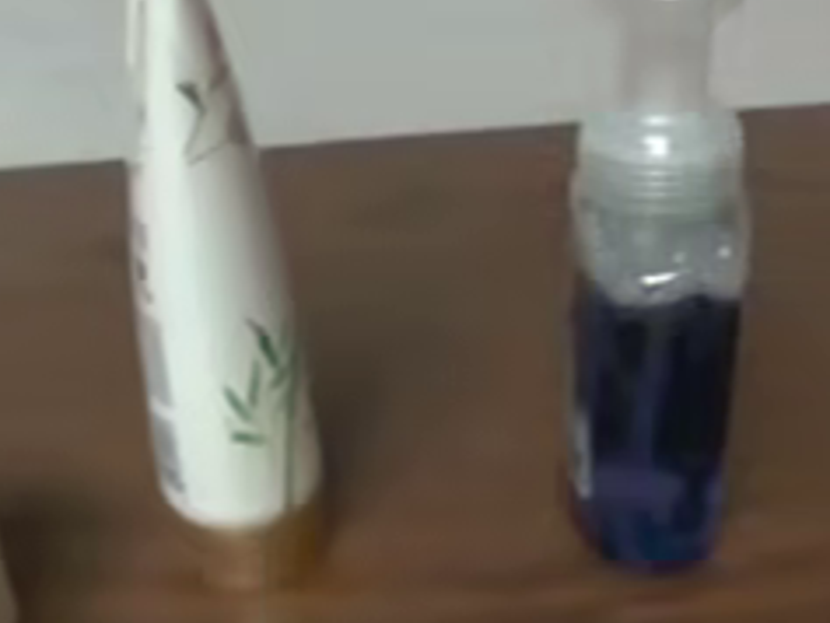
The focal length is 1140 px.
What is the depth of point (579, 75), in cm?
59.2
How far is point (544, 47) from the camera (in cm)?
58.5
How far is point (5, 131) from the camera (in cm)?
61.8
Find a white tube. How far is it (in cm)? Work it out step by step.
Pixel: (218, 334)
Endpoints: (132, 222), (264, 201)
Size in pixels = √((264 − 132)² + (222 − 201)²) = 134 px
Real size ≈ 3.4 cm
Distance from the camera = focal length × real size ÷ size in pixels = 1140 × 3.4 ÷ 134 = 28.9 cm
